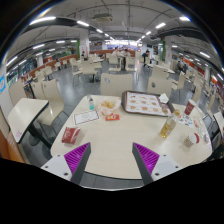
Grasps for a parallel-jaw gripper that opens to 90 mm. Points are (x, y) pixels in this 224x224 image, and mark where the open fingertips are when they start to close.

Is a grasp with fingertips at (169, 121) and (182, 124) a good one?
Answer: No

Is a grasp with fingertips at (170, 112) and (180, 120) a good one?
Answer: Yes

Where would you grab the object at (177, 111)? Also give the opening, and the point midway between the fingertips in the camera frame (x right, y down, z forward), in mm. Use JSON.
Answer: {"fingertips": [[170, 112], [180, 121]], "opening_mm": 68, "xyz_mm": [286, 23, 323]}

